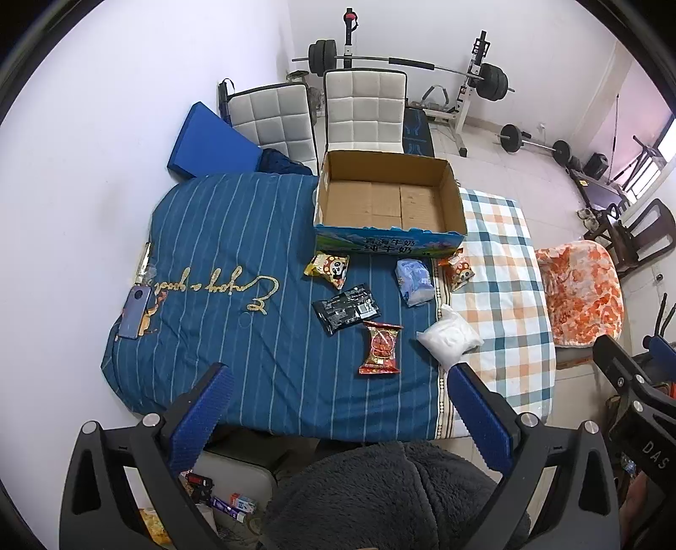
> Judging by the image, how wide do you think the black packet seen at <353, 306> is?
7.5 cm
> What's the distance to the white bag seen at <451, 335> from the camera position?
49.7 cm
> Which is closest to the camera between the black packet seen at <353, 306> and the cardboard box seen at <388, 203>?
the black packet
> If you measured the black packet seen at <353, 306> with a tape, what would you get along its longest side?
13.0 cm
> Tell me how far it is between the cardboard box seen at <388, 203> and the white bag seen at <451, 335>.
39.4 cm
